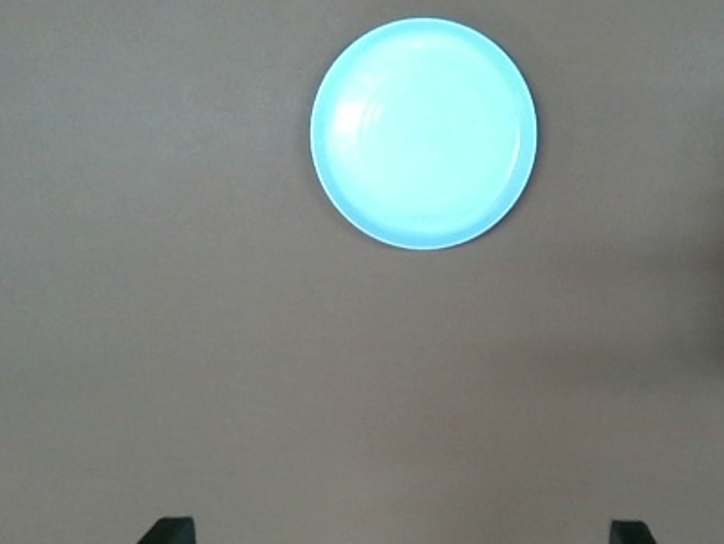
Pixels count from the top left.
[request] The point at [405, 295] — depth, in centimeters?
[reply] 61
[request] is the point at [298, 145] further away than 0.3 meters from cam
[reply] Yep
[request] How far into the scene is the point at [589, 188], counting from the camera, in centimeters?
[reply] 58
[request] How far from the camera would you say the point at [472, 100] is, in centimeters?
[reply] 57
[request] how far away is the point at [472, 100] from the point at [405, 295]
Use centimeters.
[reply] 17
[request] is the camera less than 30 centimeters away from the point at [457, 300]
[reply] Nope
